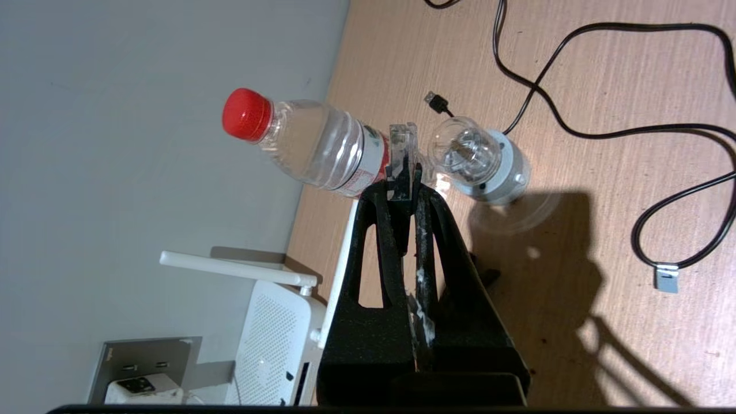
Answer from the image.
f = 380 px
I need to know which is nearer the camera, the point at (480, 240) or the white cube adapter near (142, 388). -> The point at (480, 240).
